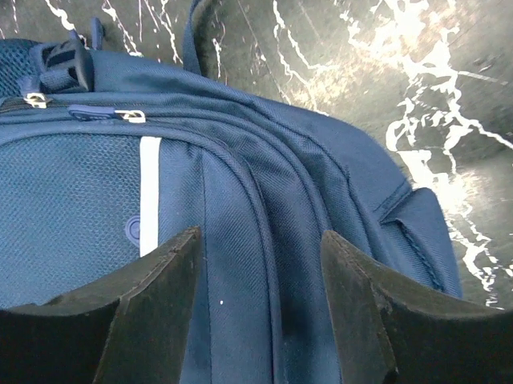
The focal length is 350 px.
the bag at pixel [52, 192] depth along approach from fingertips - 22 mm
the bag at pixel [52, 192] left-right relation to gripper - left
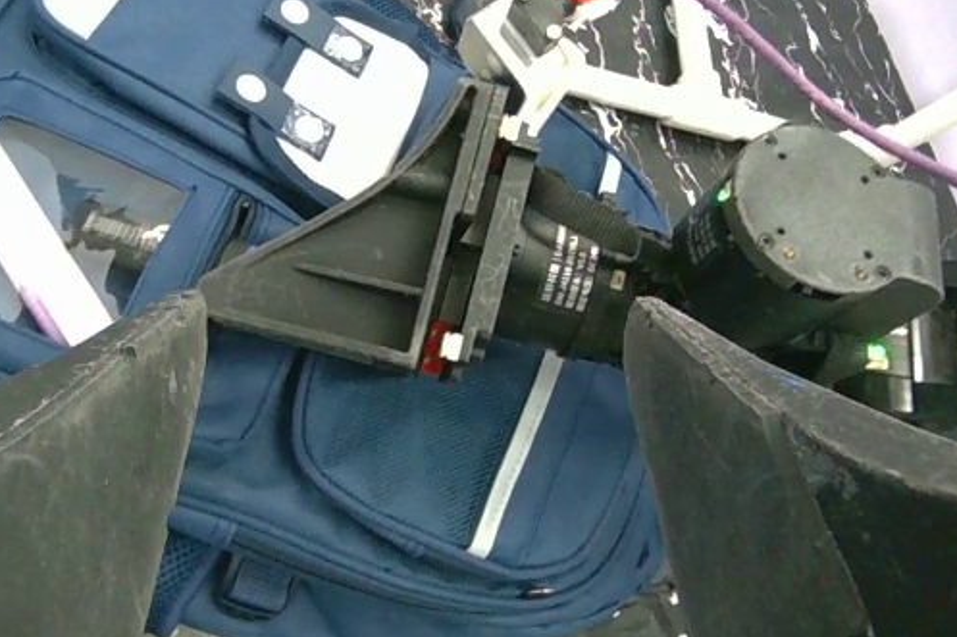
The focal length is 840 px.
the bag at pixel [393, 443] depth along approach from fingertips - 64 mm
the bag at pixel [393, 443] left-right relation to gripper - left
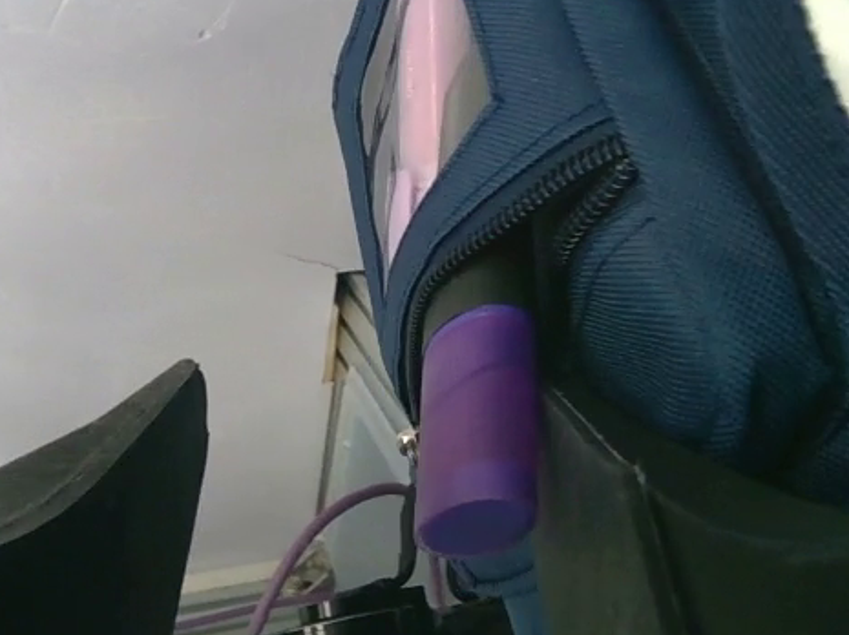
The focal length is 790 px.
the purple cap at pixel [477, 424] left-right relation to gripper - right
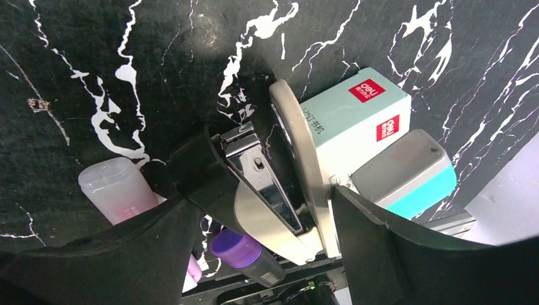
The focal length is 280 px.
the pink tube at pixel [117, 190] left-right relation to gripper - left
